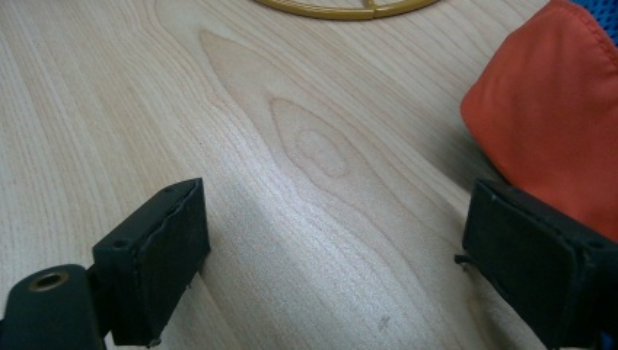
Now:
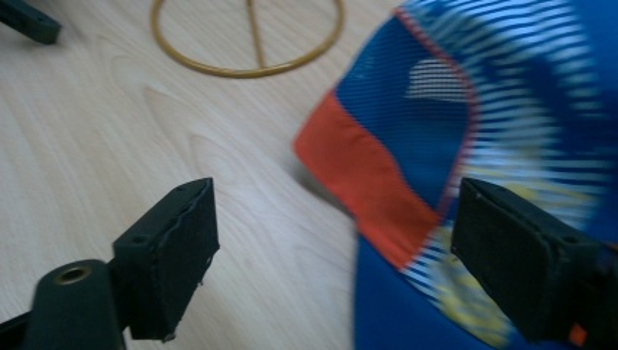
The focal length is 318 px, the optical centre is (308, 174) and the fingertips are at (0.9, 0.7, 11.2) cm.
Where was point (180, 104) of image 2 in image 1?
[252, 53]
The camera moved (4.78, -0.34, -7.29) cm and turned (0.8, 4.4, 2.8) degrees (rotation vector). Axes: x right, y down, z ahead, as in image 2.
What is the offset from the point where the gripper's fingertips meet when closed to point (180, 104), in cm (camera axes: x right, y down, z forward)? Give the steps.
In image 1: (252, 53)
Lens distortion: small
Without the rotation = (252, 53) rotated by (-0.8, -4.4, -2.8) degrees = (221, 60)
Shift in y = 60 − 104 = -44 px
Pixels from centre = 60 − 174 = -114 px
Depth = (focal length × move down − pixels from centre × move ahead) ÷ shift = (318 × (-0.34) − (-114) × (-7.29)) ÷ (-44) = (-108.12 − 831.06) ÷ (-44) = -939.18 ÷ (-44) = 21.3 cm
Right of the camera = (x − centre x) × depth ÷ focal length = (180 − 308) × 21.3 ÷ 318 = -8.6 cm
Down from the camera = (y − centre y) × depth ÷ focal length = (104 − 174) × 21.3 ÷ 318 = -4.7 cm
Offset = (right, down, depth) − fingertips = (-8.6, -4.7, 21.3) − (0.9, 0.7, 11.2) = (-9.5, -5.4, 10.1) cm
Between the fingers? no
